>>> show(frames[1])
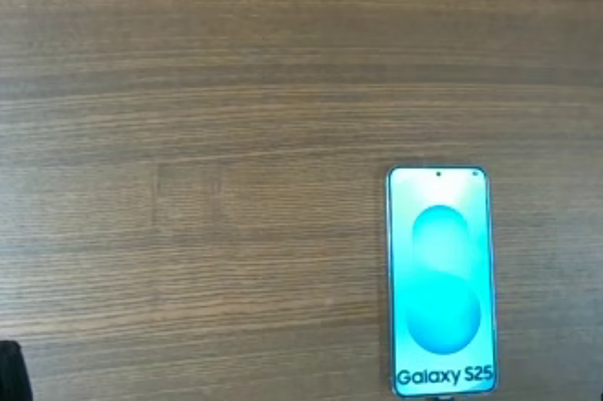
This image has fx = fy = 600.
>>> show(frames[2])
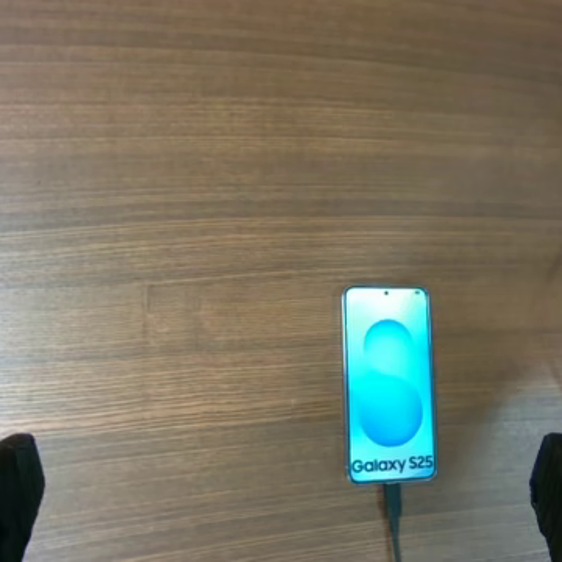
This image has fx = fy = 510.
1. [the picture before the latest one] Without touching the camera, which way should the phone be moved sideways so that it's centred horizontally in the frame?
left
